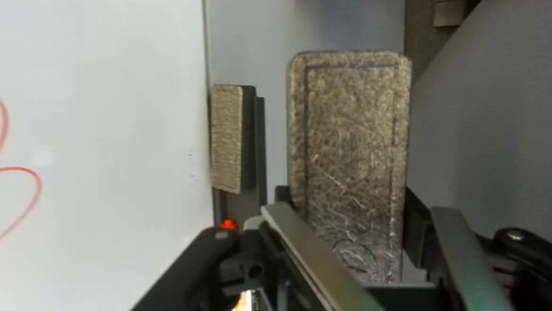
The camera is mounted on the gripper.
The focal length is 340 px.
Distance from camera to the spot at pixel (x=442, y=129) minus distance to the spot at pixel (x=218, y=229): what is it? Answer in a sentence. The gap is 12.6 inches.
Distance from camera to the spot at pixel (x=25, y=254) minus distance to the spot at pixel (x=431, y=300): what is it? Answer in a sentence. The gap is 8.0 inches.
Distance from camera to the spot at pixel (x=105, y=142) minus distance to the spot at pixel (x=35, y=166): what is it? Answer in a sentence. The gap is 2.0 inches.
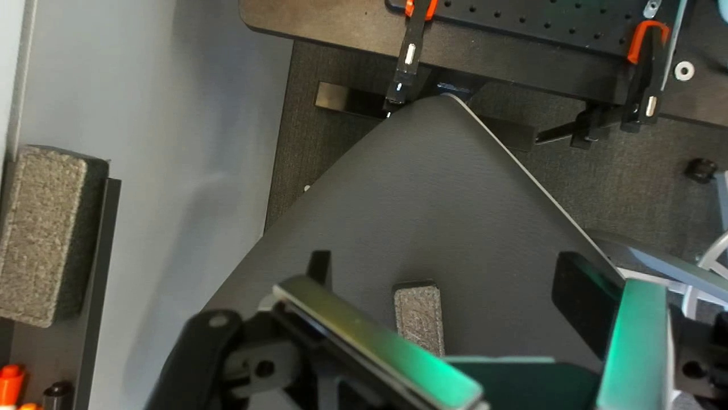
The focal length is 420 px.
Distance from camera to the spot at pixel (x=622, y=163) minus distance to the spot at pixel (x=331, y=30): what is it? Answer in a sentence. The gap is 31.6 inches.
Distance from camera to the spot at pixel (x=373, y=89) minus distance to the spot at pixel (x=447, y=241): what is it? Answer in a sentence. The gap is 32.1 inches.
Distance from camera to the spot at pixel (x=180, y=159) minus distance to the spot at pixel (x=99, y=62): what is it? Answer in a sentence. The gap is 8.7 inches.
